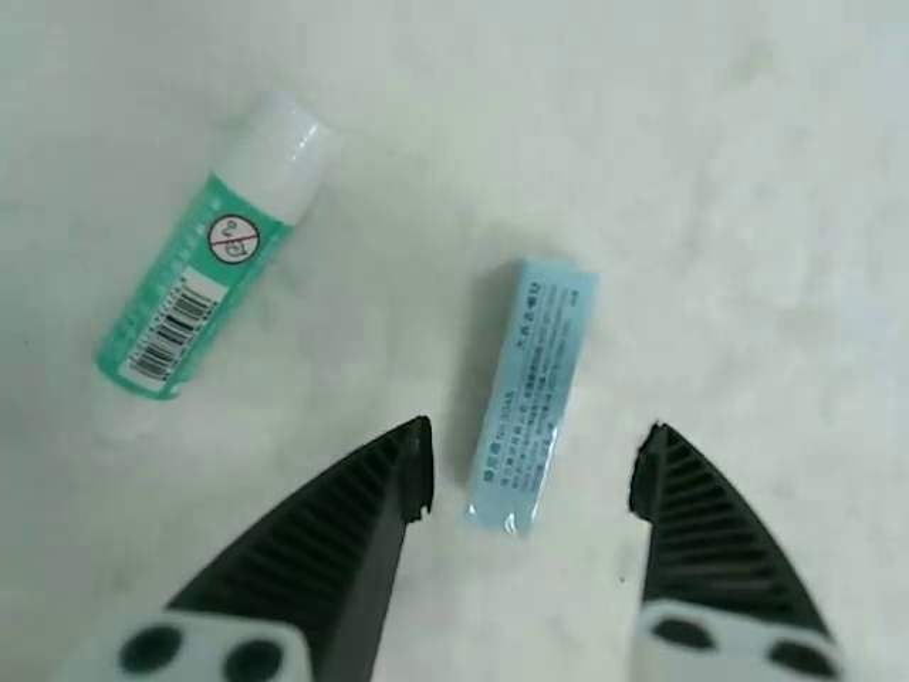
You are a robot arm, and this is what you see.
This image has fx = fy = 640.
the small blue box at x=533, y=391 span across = 16 mm.
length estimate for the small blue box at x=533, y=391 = 60 mm.
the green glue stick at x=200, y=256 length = 68 mm.
